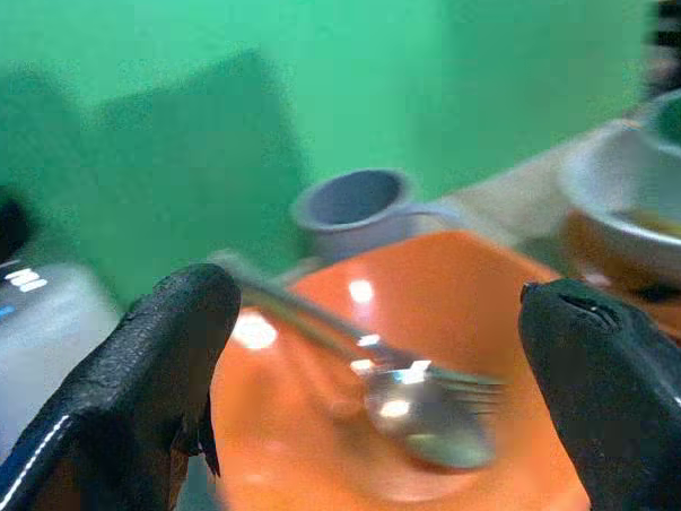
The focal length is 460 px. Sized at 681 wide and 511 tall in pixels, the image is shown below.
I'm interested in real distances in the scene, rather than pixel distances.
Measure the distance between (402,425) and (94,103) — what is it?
11.02 inches

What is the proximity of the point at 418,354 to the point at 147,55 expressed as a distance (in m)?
0.261

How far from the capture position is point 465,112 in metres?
0.421

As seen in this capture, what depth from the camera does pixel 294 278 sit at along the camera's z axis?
0.408 m

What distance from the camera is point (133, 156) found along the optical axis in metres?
0.329

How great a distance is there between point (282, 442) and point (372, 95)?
10.81 inches

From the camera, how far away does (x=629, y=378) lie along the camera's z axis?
0.218ft

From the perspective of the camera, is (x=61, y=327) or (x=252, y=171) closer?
(x=61, y=327)

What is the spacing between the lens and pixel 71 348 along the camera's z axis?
0.913 ft

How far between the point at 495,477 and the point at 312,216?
0.207 meters

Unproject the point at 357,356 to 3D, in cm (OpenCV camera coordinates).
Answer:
(1.0, 5.9, 26.7)

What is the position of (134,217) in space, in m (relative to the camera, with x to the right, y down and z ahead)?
(-0.156, -0.028, 0.347)

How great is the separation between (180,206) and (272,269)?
3.87 inches

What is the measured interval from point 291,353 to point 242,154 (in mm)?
170

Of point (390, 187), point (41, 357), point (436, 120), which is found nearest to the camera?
point (41, 357)

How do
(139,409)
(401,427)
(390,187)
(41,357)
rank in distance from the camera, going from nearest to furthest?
1. (139,409)
2. (401,427)
3. (41,357)
4. (390,187)

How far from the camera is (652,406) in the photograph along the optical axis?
0.205ft

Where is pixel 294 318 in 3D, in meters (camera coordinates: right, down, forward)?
(-0.027, 0.037, 0.273)

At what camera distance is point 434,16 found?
1.215 ft

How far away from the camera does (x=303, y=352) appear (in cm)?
27.0

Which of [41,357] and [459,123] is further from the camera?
[459,123]

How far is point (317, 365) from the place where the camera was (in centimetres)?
26.9

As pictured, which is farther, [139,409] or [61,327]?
[61,327]
